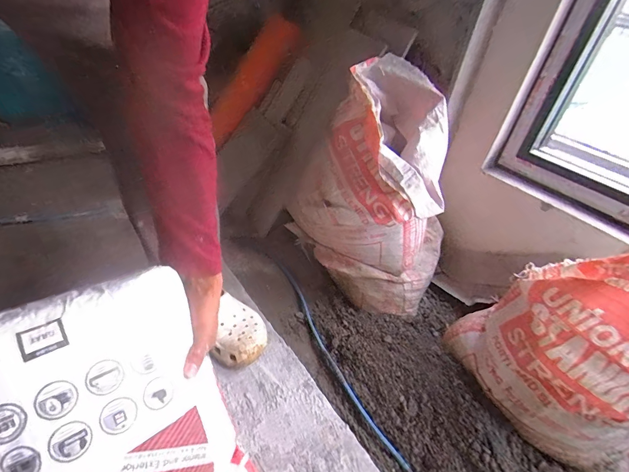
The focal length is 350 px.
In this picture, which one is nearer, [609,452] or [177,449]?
[177,449]

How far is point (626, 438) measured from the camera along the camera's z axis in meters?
0.551

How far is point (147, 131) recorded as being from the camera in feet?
1.267

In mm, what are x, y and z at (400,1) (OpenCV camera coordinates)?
(190, -518, 761)

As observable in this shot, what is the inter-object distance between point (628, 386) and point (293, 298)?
0.598m

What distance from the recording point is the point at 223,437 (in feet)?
1.452

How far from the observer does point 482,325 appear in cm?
67.0

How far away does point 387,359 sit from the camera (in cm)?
67.4

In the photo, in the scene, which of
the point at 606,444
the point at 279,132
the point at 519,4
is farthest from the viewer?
the point at 279,132

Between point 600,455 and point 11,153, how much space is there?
5.269 ft

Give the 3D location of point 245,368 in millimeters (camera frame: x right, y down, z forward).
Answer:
(-127, 245, 637)

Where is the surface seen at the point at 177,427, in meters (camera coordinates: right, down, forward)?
(-0.155, 0.216, 0.390)

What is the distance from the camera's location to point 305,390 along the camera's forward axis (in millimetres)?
619

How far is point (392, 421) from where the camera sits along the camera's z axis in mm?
603

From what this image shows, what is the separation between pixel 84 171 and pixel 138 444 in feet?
3.552

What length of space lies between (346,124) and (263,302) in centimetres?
43.8

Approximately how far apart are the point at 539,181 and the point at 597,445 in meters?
0.497

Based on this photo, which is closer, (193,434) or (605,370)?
(193,434)

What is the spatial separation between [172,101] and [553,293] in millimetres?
581

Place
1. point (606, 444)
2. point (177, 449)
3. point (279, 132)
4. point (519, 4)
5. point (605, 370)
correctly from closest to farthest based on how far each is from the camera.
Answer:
point (177, 449) → point (605, 370) → point (606, 444) → point (519, 4) → point (279, 132)

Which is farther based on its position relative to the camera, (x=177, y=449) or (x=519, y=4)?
(x=519, y=4)

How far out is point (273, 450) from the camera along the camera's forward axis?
0.536 meters

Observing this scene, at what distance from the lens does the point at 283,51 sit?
0.981 metres
